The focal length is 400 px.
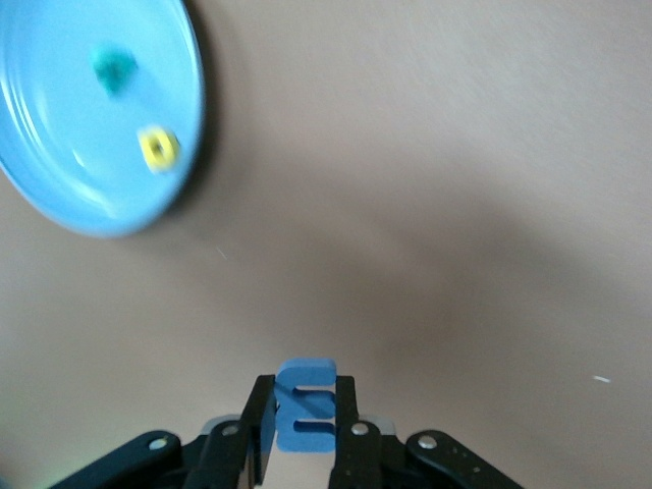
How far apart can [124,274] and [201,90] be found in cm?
16.8

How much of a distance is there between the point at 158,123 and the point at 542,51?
9.04 inches

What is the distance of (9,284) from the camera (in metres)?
0.365

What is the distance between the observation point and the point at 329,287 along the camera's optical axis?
10.27 inches

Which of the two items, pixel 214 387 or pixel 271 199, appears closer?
pixel 271 199

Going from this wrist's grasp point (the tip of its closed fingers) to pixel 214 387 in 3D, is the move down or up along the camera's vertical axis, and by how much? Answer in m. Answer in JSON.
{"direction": "down", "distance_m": 0.049}

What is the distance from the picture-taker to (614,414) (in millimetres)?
223

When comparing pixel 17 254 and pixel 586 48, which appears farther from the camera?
pixel 17 254

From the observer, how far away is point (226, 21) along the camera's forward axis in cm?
23.8

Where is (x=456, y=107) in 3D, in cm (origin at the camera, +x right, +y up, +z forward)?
(6.8, 7.6, 21.0)

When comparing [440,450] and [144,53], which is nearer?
[440,450]

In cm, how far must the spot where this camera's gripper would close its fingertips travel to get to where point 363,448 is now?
6.1

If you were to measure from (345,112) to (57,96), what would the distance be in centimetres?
21.7

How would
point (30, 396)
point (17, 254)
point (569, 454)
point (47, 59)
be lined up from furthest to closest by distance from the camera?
point (30, 396) → point (17, 254) → point (47, 59) → point (569, 454)

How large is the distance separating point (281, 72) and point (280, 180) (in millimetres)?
64

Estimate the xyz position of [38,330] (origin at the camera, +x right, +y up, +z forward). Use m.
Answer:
(-0.274, -0.077, 0.369)

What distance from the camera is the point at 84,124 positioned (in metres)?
0.283

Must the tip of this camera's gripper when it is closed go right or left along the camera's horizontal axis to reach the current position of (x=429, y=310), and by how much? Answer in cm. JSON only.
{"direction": "right", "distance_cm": 7.2}

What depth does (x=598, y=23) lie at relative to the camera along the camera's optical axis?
183 mm

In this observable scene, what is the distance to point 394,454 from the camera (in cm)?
11.2

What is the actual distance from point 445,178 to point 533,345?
0.361 ft

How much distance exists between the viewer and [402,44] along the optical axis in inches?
8.30

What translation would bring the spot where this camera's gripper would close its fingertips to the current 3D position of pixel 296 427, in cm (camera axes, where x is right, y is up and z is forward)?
(-0.2, -0.7, -1.1)

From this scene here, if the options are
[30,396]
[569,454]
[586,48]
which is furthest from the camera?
[30,396]

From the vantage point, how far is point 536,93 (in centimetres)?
19.7

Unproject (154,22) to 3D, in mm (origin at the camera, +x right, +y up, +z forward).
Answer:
(-109, 141, 245)

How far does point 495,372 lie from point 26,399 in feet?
1.475
